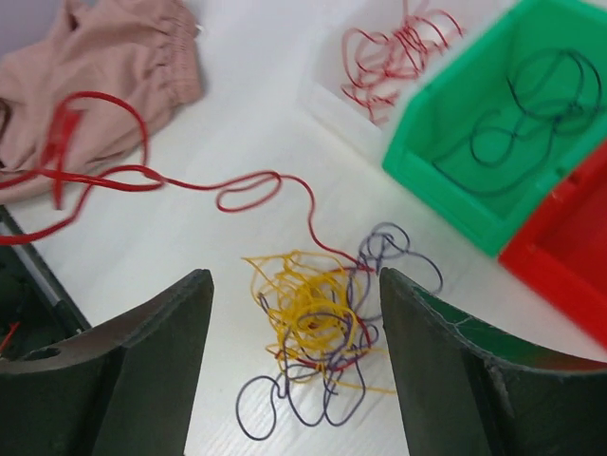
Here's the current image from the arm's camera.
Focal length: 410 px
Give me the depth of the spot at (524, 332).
Approximately 0.304 m.

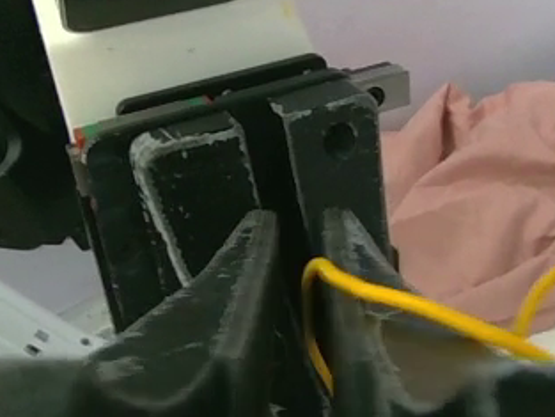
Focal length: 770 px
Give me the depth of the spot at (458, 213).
Approximately 0.616 m.

